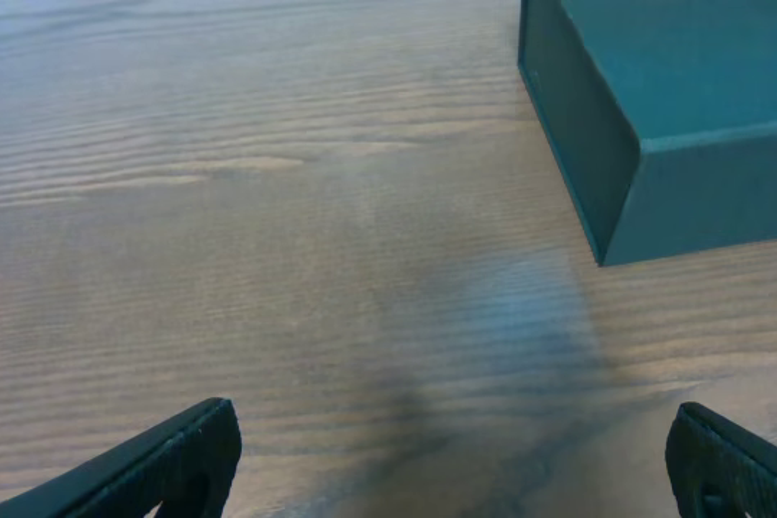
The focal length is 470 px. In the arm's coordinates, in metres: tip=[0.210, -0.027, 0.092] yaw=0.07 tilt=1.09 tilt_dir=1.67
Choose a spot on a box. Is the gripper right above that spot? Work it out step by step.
Box: pixel (723, 102)
Spot straight below the gripper: (459, 507)
Offset right in the image ≈ 0.107 m
Offset up in the image ≈ 0.130 m
Image right, in the arm's axes = (cos(yaw), sin(yaw)) = (cos(0.07), sin(0.07)) = (0.998, 0.070)
Image up, in the arm's axes = (-sin(yaw), cos(yaw)) = (-0.070, 0.998)
Move = offset right · image right + offset up · image up = 0.107 · (0.998, 0.070) + 0.130 · (-0.070, 0.998) = (0.098, 0.137) m
New position = tip + move = (0.210, -0.027) + (0.098, 0.137) = (0.308, 0.110) m
Distance to move = √(0.098² + 0.137²) = 0.168 m
Lined up (within 0.02 m)? 0.168 ≥ 0.02, so no
